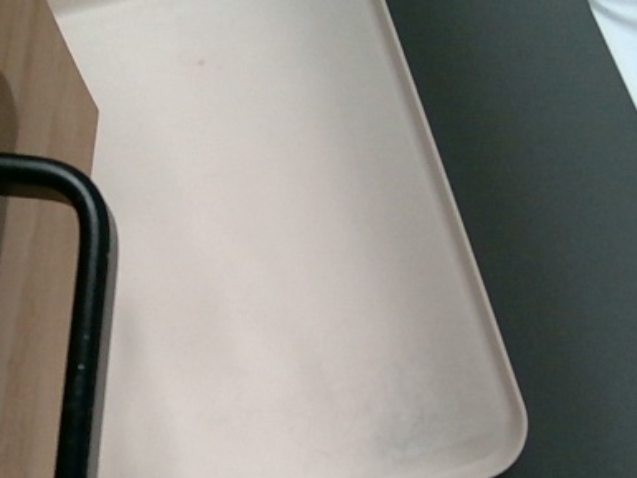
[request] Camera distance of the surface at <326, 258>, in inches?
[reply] about 16.3 inches
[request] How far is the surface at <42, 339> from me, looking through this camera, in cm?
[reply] about 20.1 centimeters
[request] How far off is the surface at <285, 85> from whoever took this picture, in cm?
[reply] about 43.9 centimeters
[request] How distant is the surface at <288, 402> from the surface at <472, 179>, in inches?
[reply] about 7.5 inches
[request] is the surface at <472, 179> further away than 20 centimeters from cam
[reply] yes
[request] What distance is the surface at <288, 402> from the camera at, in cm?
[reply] about 39.0 centimeters
